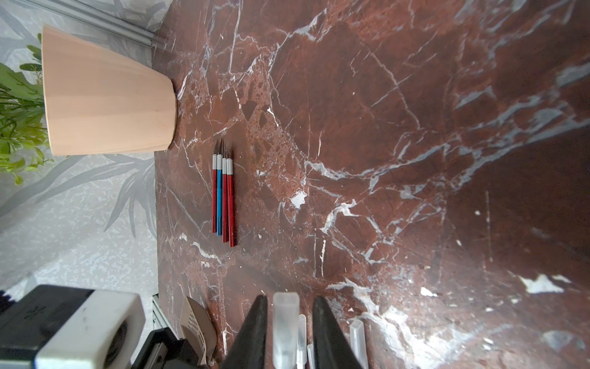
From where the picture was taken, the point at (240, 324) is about 29.2 cm away.
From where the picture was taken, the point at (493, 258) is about 11.0 cm away.
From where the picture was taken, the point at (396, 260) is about 14.5 cm away.
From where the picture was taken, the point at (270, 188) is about 23.7 cm away.
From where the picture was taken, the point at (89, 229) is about 54.8 cm away.
